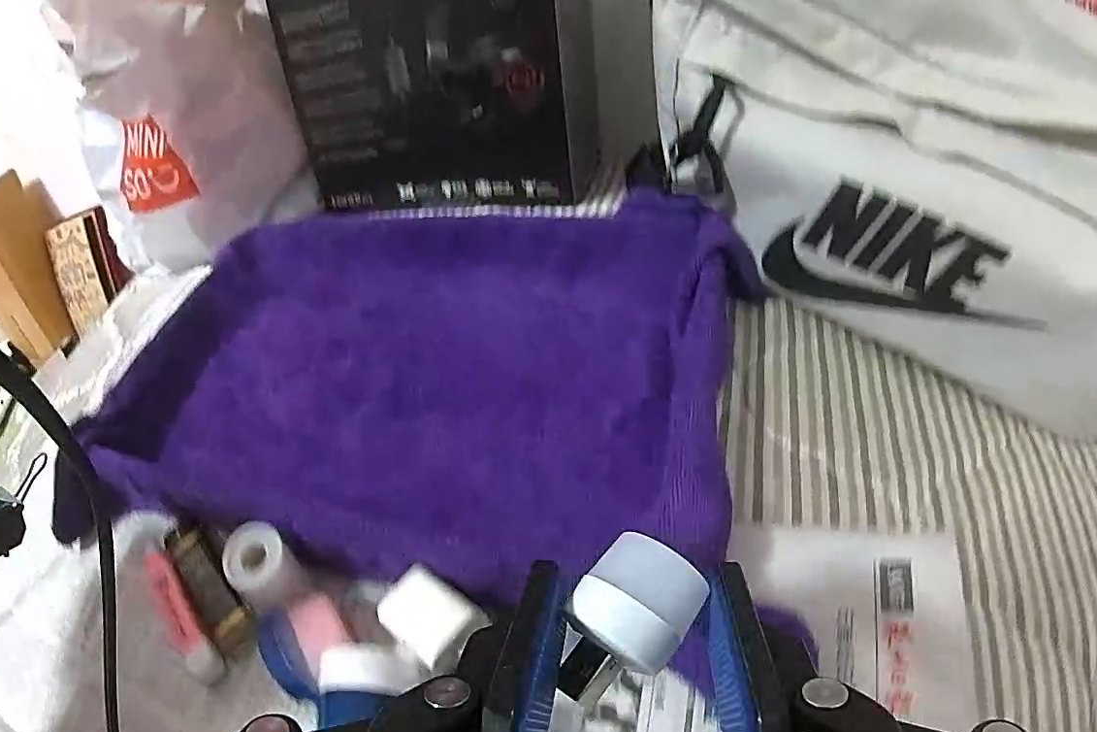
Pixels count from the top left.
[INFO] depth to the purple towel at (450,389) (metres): 0.275
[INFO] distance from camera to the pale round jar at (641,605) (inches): 4.1
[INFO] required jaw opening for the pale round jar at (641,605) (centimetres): 2.2
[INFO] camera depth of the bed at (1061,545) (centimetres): 21.0
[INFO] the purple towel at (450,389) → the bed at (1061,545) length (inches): 11.5
